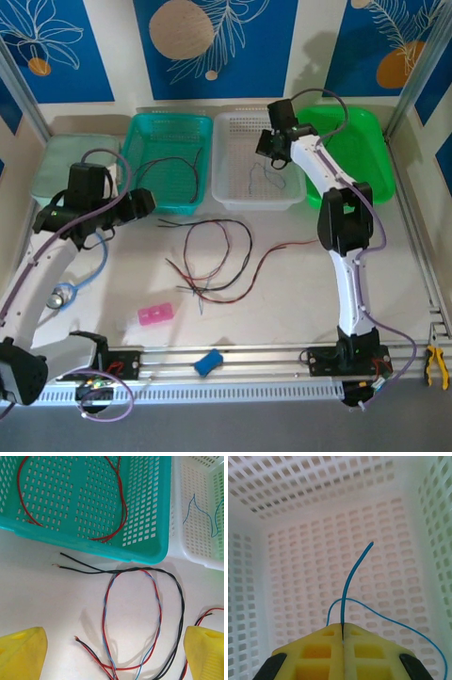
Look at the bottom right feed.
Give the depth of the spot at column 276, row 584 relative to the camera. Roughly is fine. About 22 centimetres
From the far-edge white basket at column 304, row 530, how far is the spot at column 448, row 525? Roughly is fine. About 15 centimetres
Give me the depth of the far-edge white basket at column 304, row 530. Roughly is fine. About 22 centimetres
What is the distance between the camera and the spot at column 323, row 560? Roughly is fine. About 21 centimetres
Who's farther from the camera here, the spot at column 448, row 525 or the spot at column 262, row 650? The spot at column 262, row 650
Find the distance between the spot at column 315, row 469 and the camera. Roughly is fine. About 17 centimetres
